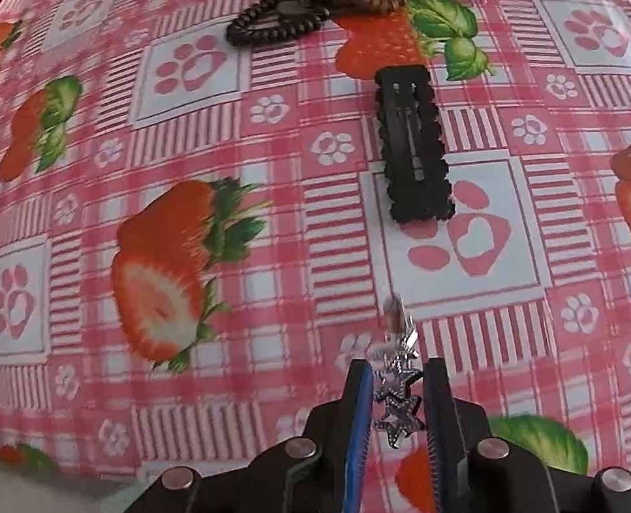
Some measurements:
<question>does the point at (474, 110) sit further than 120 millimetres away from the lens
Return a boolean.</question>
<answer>True</answer>
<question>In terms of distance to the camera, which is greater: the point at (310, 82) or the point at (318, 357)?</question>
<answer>The point at (310, 82)</answer>
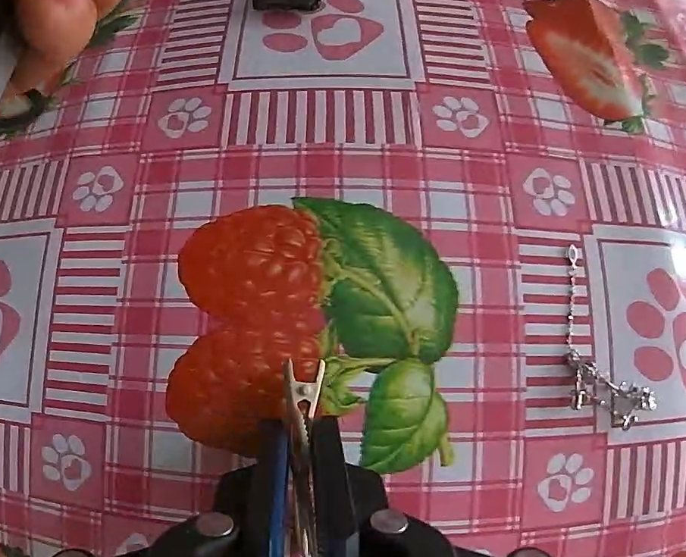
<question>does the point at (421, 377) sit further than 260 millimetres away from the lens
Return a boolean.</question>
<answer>False</answer>
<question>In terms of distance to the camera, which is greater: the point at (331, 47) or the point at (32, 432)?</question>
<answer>The point at (331, 47)</answer>
